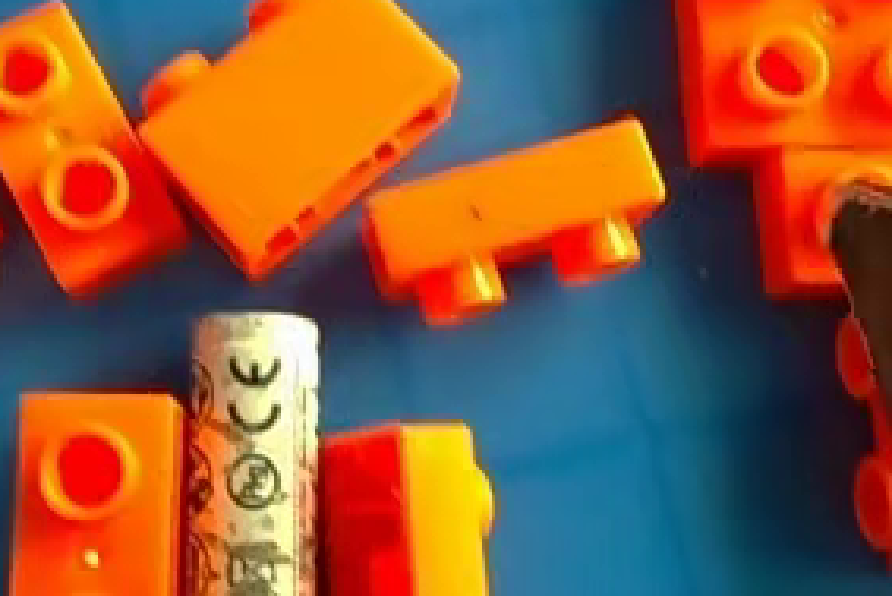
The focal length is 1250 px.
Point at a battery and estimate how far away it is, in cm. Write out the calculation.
Position in the image: (253, 556)
Edge pixels: (188, 555), (317, 557)
Span in the image = sqrt((317 - 188)**2 + (557 - 555)**2) = 129 px
Actual span ~ 1.3 cm
Distance = focal length * actual span / span in the image = 1250 * 1.3 / 129 = 12.6 cm
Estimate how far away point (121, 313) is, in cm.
14.0
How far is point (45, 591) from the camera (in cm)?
12.0
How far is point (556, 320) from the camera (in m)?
0.14
